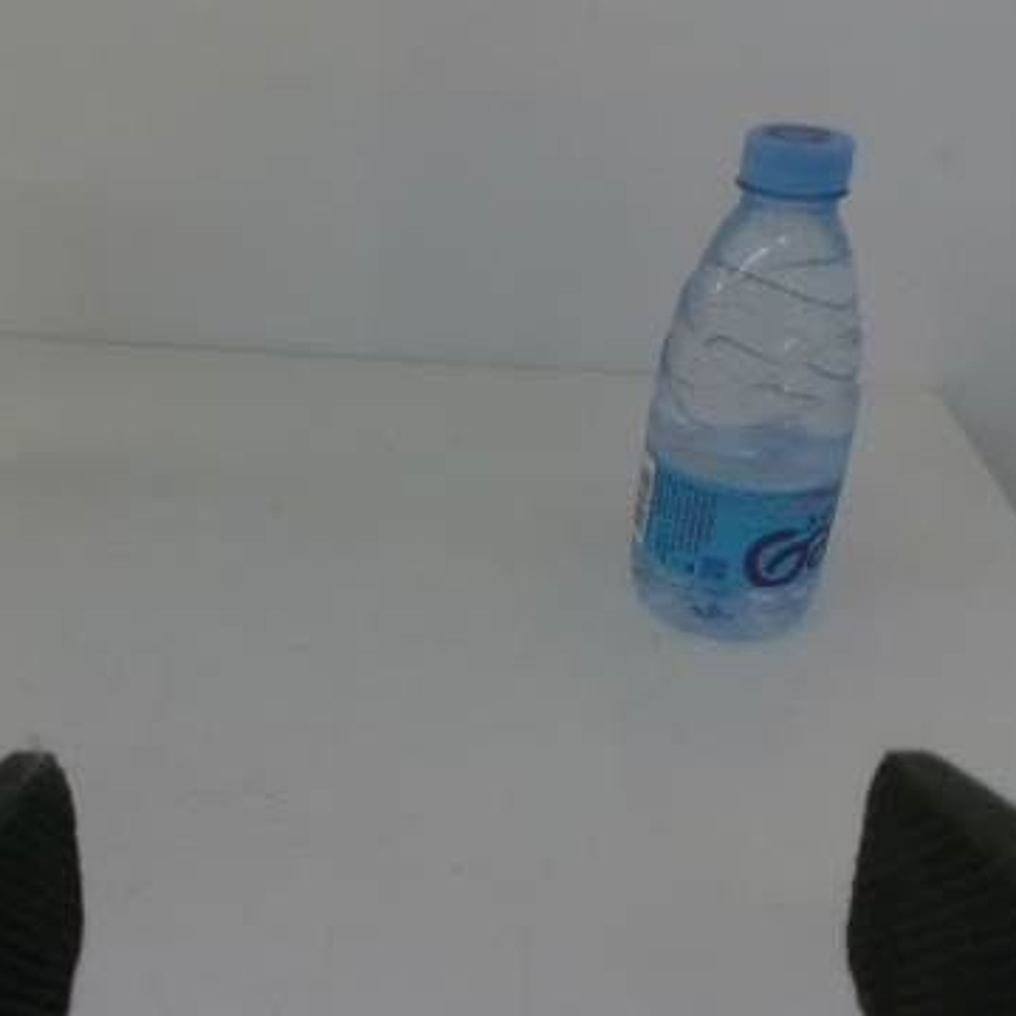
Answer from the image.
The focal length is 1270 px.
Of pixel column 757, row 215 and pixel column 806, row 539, pixel column 806, row 539 is lower.
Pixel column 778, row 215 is fifteen centimetres above the table.
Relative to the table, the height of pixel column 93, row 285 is three centimetres.
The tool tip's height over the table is seventeen centimetres.
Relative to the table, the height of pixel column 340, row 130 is eleven centimetres.
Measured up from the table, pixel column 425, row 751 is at zero centimetres.
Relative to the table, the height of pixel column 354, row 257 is five centimetres.
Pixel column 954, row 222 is nine centimetres above the table.
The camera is twenty-five centimetres above the table.
